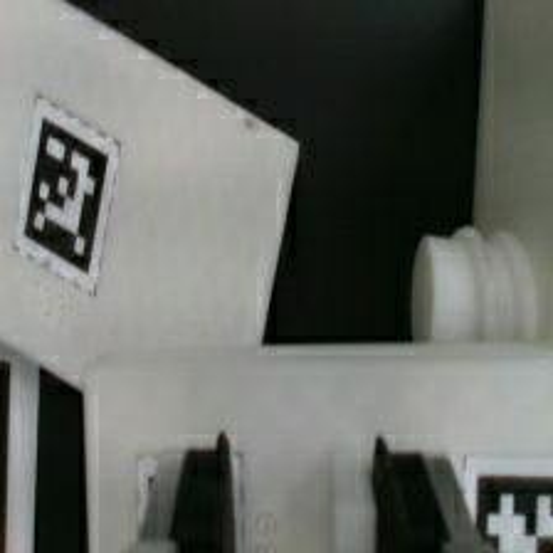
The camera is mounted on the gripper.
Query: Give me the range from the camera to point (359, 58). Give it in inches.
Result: about 5.4 in
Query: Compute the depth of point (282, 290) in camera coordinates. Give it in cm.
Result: about 14.1 cm
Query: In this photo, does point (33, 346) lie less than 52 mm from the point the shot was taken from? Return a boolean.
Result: false
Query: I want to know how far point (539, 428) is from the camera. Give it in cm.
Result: about 9.0 cm
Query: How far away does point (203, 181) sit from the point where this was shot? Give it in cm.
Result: about 10.9 cm
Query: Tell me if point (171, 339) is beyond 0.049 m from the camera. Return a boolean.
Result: true
